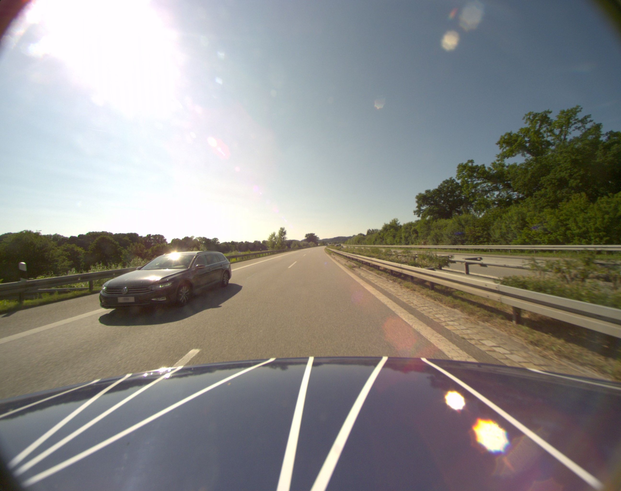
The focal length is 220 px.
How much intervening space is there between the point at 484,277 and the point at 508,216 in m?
19.7

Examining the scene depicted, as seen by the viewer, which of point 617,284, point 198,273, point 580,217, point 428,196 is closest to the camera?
point 617,284

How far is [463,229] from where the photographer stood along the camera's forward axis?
28.3m

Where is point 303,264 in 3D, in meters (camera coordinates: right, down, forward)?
(-0.71, 1.41, 19.04)

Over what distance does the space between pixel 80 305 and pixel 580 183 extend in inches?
1641

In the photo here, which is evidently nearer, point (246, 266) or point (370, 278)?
point (370, 278)

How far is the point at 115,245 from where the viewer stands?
67811mm

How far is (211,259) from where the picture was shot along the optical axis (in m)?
7.89

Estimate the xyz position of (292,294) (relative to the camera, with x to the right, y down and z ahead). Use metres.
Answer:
(-0.66, 1.59, 7.51)

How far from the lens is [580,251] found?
14146 mm

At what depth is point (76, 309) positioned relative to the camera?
6326 millimetres

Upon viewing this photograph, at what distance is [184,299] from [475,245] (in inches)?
1162

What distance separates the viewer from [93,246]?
66543 mm

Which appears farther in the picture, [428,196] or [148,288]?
[428,196]

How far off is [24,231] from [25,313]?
258 feet

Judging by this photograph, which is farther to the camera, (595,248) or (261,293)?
(595,248)

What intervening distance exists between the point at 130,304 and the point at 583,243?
25.2m

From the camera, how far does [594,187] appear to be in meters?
24.6

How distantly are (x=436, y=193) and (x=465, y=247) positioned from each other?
4394 centimetres

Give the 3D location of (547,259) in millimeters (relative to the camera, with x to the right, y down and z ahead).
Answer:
(15431, 765, 14253)

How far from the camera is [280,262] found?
849 inches

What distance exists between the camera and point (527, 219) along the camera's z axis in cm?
1987

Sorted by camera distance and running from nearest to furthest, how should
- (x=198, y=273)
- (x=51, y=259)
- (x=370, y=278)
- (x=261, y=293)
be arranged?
(x=198, y=273), (x=261, y=293), (x=370, y=278), (x=51, y=259)
